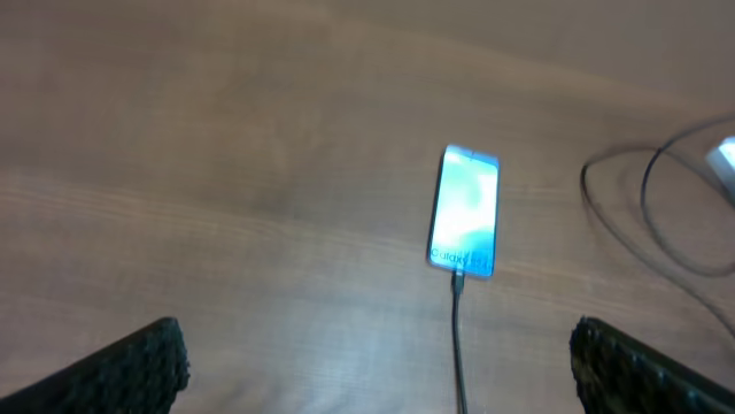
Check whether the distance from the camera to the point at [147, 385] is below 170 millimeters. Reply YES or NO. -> YES.
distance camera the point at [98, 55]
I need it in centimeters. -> 45.7 centimeters.
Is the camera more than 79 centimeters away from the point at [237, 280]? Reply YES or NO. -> NO.
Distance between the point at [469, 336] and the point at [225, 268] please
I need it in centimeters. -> 25.5 centimeters.
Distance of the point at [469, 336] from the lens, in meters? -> 0.382 meters.
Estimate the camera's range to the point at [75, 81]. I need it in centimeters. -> 43.4 centimeters.
